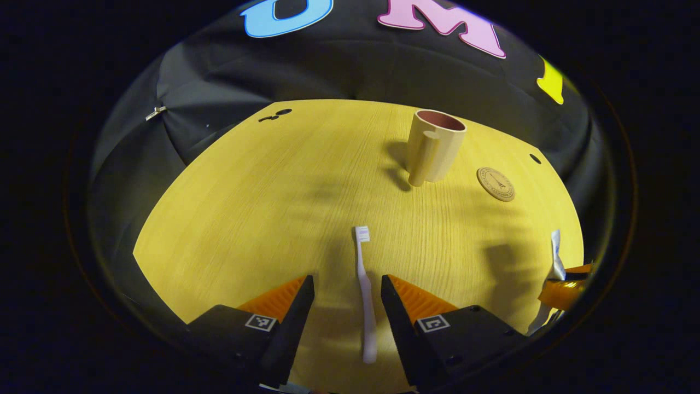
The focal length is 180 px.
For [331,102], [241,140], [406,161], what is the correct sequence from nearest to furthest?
[406,161]
[241,140]
[331,102]

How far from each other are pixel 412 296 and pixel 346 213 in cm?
13.8

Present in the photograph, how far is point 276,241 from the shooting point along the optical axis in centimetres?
19.3

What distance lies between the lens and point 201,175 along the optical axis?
0.919 feet

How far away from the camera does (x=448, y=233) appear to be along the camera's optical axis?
0.635 ft

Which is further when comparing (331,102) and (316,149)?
(331,102)

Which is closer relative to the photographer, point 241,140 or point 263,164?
point 263,164

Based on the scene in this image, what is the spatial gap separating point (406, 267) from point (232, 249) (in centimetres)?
21.2

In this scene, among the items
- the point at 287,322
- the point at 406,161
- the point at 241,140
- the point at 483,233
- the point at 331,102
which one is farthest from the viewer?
the point at 331,102

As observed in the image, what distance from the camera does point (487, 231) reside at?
0.19 meters

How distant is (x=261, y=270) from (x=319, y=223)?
3.79 inches

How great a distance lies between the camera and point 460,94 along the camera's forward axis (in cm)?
34.1

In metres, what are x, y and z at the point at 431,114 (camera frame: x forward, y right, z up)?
(0.222, 0.129, 0.156)

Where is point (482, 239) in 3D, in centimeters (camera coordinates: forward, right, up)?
(18.3, 18.0, -5.8)

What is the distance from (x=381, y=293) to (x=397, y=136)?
0.32m

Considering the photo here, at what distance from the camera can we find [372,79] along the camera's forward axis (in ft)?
1.29

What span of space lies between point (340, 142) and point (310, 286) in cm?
28.3

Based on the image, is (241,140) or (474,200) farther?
(241,140)

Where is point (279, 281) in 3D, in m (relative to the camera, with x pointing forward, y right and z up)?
(0.161, -0.075, -0.098)

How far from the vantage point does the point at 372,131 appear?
34.7 centimetres

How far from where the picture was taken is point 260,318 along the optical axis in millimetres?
66

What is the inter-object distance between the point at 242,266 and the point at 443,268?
0.23m

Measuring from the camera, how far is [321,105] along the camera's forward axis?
46.0cm
